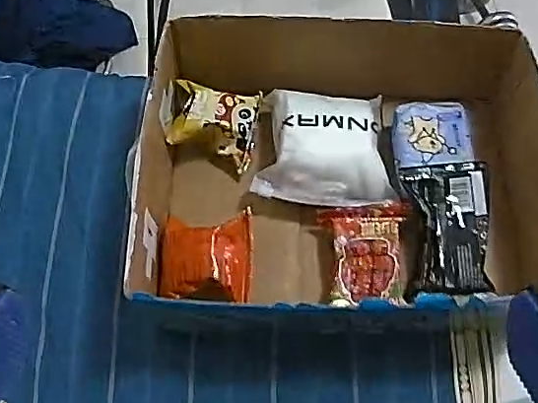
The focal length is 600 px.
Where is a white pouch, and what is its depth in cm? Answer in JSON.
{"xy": [324, 147], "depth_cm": 53.3}
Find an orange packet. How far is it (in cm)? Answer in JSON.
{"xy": [206, 255], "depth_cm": 48.5}
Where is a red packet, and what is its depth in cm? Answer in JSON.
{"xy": [366, 255], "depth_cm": 52.0}
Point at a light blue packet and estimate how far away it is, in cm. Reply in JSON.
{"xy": [433, 135], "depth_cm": 55.4}
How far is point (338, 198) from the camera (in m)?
0.533
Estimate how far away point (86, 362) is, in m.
0.498
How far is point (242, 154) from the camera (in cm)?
57.6
